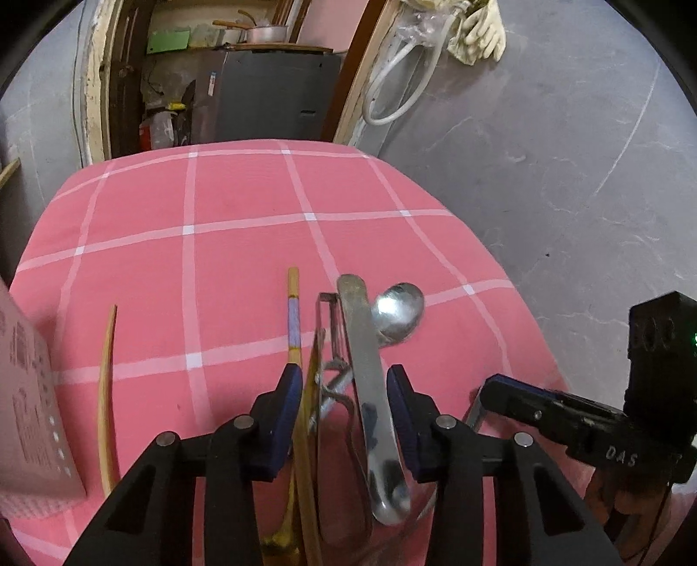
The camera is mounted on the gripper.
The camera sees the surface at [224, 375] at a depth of 12.7 cm.
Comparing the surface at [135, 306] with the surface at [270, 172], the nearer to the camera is the surface at [135, 306].
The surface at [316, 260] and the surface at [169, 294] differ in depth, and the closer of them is the surface at [169, 294].
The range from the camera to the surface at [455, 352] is 17.0 cm.
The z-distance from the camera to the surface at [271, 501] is 9.5 cm.
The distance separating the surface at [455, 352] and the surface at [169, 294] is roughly 19.1 cm.
